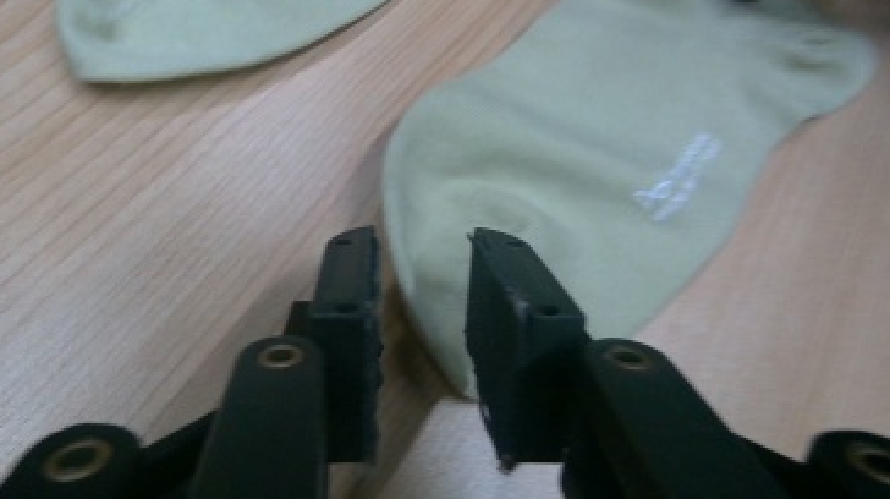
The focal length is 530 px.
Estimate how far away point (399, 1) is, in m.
0.156
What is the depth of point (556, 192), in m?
0.137
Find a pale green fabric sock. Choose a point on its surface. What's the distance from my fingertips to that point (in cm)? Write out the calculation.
Where the fingertips would meet: at (419, 292), depth ≈ 11.4 cm
Pale green fabric sock: at (588, 150), depth ≈ 14.4 cm
Forward = object depth − fingertip depth = 14.4 − 11.4 = 3.0 cm
Right of the fingertips ≈ 4.8 cm
Down from the fingertips ≈ -3.6 cm
Distance = √(forward² + right² + down²) = √(3.0² + 4.8² + (-3.6)²) = 6.7 cm
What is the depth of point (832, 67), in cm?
16.7
